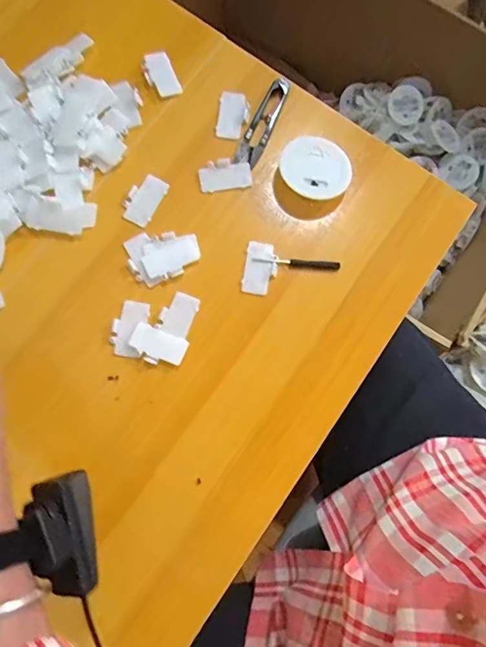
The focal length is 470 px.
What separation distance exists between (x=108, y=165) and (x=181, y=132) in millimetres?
75

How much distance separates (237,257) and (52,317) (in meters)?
0.169

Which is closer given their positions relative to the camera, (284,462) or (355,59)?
(284,462)

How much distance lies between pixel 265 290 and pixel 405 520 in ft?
0.693

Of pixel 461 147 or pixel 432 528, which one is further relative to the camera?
pixel 461 147

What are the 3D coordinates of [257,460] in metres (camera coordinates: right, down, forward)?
(0.013, 0.121, 0.410)

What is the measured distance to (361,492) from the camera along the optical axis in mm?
394

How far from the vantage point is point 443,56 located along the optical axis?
78.0 cm

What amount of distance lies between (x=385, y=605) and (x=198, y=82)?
449mm

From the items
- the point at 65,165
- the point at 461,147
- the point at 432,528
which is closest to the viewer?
the point at 432,528

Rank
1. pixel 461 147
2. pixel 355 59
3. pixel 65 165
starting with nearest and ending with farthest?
1. pixel 65 165
2. pixel 461 147
3. pixel 355 59

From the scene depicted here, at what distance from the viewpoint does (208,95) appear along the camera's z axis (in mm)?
441

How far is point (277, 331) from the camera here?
1.353 feet

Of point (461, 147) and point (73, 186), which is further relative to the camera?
point (461, 147)

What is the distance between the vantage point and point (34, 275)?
0.407 meters

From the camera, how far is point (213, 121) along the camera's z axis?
438 millimetres

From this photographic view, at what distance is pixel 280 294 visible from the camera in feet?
1.363

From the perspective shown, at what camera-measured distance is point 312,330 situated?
1.389 ft

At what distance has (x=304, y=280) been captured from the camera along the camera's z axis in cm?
42.2

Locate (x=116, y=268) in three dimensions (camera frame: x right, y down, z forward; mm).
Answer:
(-112, -49, 410)

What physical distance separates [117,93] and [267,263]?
0.703 feet

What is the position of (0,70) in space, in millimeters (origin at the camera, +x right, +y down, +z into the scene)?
(-221, -231, 425)

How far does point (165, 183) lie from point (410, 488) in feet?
1.081
